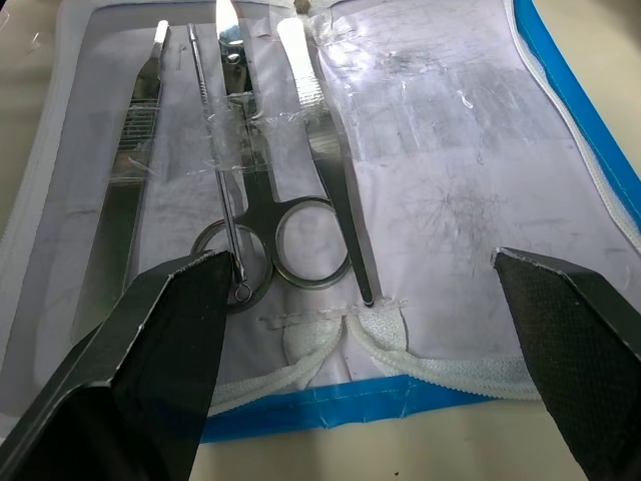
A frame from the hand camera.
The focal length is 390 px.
the surface at <614, 66> to the surface at <325, 204> depth separation	2.5 cm
the surface at <337, 276>–the surface at <504, 330> distance	4.3 cm
the surface at <337, 276> camera depth	10.4 cm
the surface at <436, 342> camera depth	9.6 cm
the surface at <614, 66> ↔ the surface at <455, 432> distance	13.9 cm
the surface at <504, 330> depth (from camera)	9.6 cm
camera range to the surface at <496, 372>	9.1 cm
the surface at <455, 432> z distance from camera	8.6 cm
